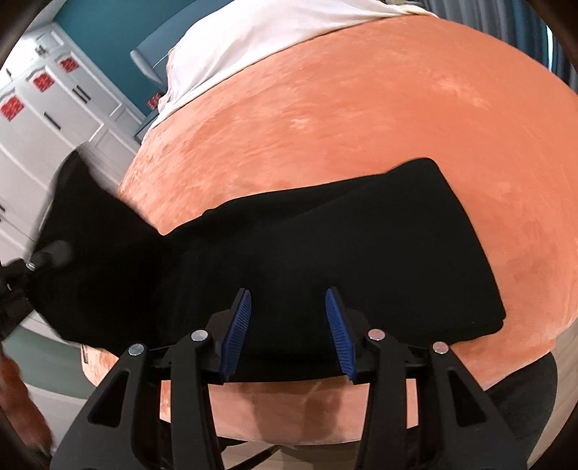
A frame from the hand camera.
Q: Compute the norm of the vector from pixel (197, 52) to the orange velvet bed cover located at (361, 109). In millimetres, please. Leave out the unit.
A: 985
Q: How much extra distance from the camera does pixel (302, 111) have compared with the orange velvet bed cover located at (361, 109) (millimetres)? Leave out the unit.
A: 67
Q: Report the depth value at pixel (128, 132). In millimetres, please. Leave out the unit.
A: 1401
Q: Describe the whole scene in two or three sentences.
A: A dark garment lies spread out on an orange cover, with a pale cloth at the far edge. A gripper with black jaws and blue tips reaches in from the bottom, and a blurred black shape fills part of the left side. White cabinet-like fronts with dark handles and red decorations stand in the upper left, near a teal wall.
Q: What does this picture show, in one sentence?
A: A gripper with blue-tipped jaws is poised over a black garment laid out on an orange-covered surface in a room.
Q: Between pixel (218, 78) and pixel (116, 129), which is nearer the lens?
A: pixel (218, 78)
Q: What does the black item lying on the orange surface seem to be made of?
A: Soft fabric
